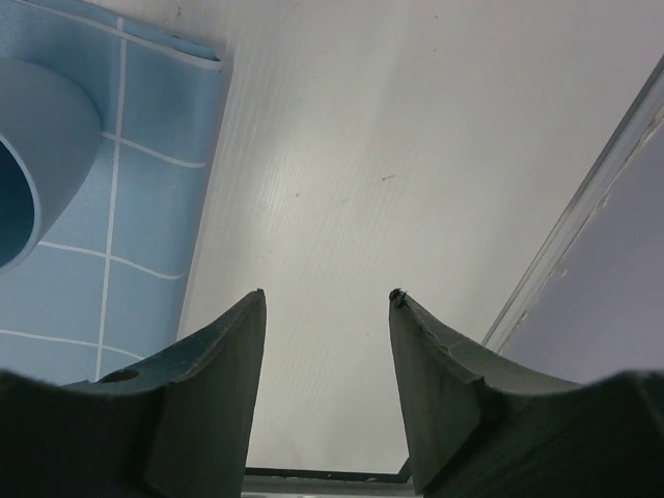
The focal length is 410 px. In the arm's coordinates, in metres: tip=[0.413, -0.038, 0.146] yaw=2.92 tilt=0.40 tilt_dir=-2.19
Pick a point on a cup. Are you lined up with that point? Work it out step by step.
Cup: pixel (49, 118)
Where the gripper would land: (295, 176)
Offset right in the picture ≈ -0.104 m
Offset up in the picture ≈ 0.055 m
Picture right, in the arm's axes = (cos(yaw), sin(yaw)) = (cos(2.92), sin(2.92)) = (-0.976, 0.220)
Picture up, in the arm's axes = (-sin(yaw), cos(yaw)) = (-0.220, -0.976)
Move = offset right × picture right + offset up × picture up = -0.104 × (-0.976, 0.220) + 0.055 × (-0.220, -0.976) = (0.089, -0.077) m
Target = tip + move = (0.413, -0.038) + (0.089, -0.077) = (0.502, -0.115) m
Length of the move = √(0.089² + (-0.077)²) = 0.118 m
Lined up (within 0.02 m)? 0.118 ≥ 0.02, so no
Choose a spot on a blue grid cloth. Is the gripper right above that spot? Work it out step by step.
Blue grid cloth: pixel (90, 305)
Where the gripper would land: (295, 176)
Offset right in the picture ≈ -0.150 m
Offset up in the picture ≈ -0.088 m
Picture right, in the arm's axes = (cos(yaw), sin(yaw)) = (cos(2.92), sin(2.92)) = (-0.976, 0.220)
Picture up, in the arm's axes = (-sin(yaw), cos(yaw)) = (-0.220, -0.976)
Move = offset right × picture right + offset up × picture up = -0.150 × (-0.976, 0.220) + (-0.088) × (-0.220, -0.976) = (0.166, 0.053) m
Target = tip + move = (0.413, -0.038) + (0.166, 0.053) = (0.579, 0.015) m
Length of the move = √(0.166² + 0.053²) = 0.174 m
Lined up (within 0.02 m)? 0.174 ≥ 0.02, so no
